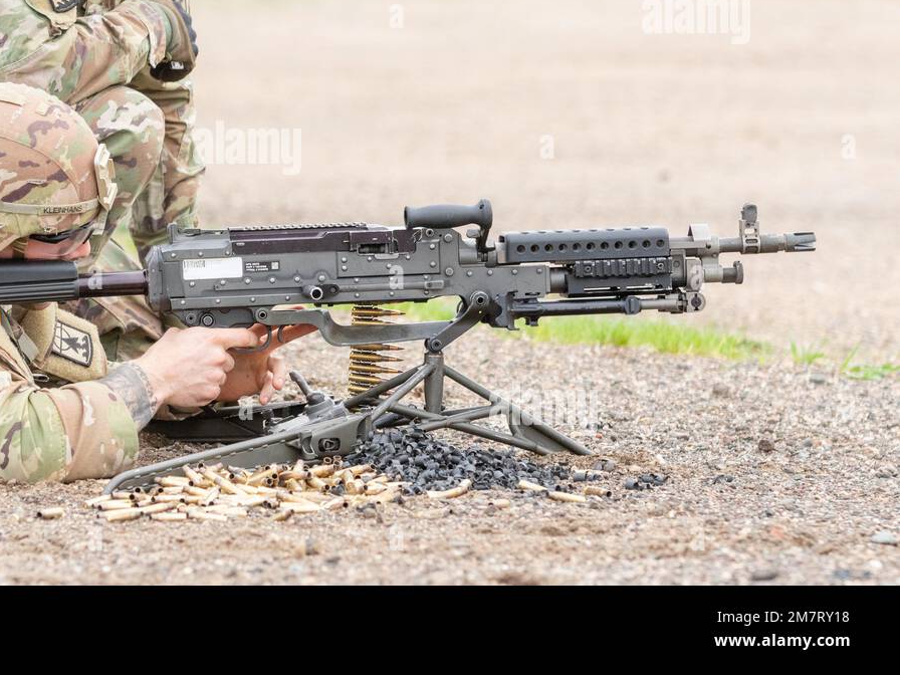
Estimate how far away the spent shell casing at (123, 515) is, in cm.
467.2
